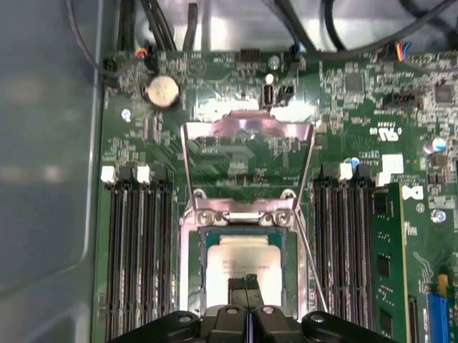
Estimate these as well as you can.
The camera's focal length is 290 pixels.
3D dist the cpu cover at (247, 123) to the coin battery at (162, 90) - 7.8 cm.
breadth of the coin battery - 2.0 cm.
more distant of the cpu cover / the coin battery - The coin battery.
